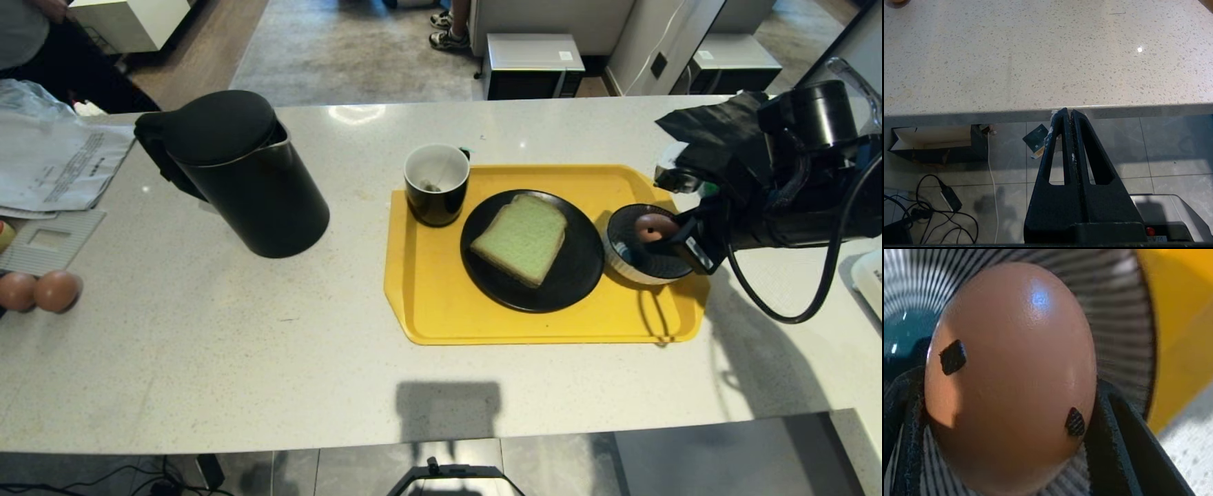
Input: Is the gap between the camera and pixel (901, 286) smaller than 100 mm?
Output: no
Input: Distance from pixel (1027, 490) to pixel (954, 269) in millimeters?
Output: 73
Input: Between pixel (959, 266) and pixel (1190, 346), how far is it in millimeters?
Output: 88
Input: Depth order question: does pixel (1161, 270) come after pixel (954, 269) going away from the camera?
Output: yes
